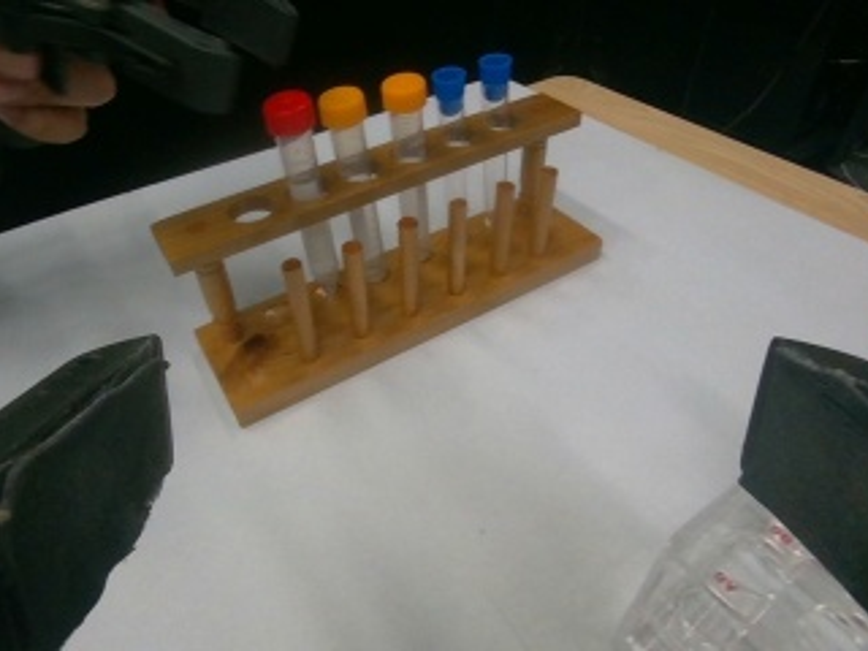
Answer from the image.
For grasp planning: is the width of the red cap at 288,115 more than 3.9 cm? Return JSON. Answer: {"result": false}
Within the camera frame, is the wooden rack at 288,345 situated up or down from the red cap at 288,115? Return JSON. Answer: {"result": "down"}
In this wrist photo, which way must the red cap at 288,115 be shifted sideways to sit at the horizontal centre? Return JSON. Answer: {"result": "right"}
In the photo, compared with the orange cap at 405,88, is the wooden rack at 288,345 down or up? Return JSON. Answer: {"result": "down"}
